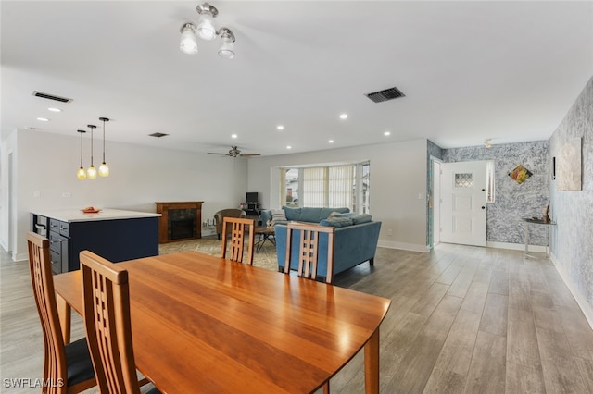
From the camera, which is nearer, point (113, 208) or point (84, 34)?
point (84, 34)

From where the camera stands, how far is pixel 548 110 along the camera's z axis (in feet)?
12.1

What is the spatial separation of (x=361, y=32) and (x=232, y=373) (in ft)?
7.10

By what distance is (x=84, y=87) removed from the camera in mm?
2967

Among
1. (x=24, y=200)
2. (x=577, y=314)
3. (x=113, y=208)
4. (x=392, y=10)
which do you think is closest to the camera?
(x=392, y=10)

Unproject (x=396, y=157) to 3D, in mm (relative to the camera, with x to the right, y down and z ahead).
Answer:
(2234, -883, 6090)

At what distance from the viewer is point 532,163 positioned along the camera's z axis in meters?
5.85

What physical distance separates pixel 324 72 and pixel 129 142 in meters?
5.51

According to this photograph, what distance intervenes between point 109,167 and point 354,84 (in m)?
5.71

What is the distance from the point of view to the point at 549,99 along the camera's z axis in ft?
10.7

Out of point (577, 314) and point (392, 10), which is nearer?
point (392, 10)

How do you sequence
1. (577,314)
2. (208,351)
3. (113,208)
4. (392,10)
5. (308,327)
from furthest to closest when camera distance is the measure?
1. (113,208)
2. (577,314)
3. (392,10)
4. (308,327)
5. (208,351)

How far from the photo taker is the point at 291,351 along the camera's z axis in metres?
0.91

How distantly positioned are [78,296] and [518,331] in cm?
340

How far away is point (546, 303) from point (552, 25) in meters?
2.91

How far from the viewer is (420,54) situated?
224 cm

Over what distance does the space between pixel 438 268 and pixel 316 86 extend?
355 centimetres

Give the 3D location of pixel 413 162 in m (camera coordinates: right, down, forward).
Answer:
(2.52, -0.75, 5.83)

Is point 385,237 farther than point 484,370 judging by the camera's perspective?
Yes

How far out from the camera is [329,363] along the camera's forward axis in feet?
2.79

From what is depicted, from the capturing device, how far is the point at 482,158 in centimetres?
639

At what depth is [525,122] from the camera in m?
4.31

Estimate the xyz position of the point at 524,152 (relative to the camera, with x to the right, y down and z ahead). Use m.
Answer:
(4.99, -0.98, 5.93)
